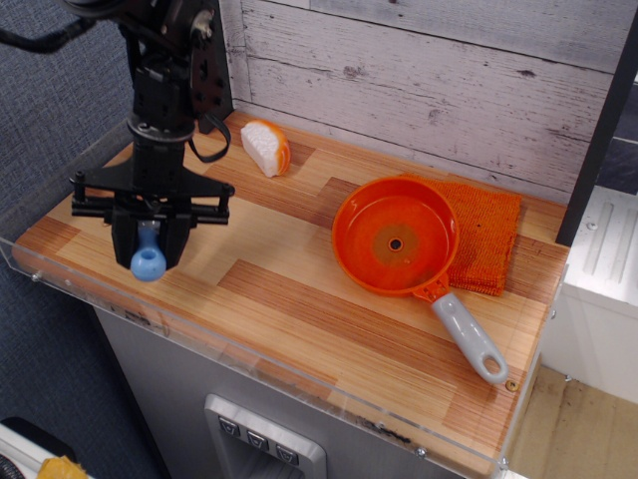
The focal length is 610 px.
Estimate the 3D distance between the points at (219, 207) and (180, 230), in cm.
3.1
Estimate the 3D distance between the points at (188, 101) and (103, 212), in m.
0.098
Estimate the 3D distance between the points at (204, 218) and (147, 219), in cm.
3.8
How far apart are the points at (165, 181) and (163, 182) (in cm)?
0.1
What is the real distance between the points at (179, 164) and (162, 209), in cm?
4.2
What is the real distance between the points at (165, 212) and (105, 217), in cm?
3.9
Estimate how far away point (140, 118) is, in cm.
35.6
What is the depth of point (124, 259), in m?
0.411
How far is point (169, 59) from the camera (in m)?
0.354
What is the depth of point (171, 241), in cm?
40.9
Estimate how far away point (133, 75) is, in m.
0.350
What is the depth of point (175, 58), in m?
0.357
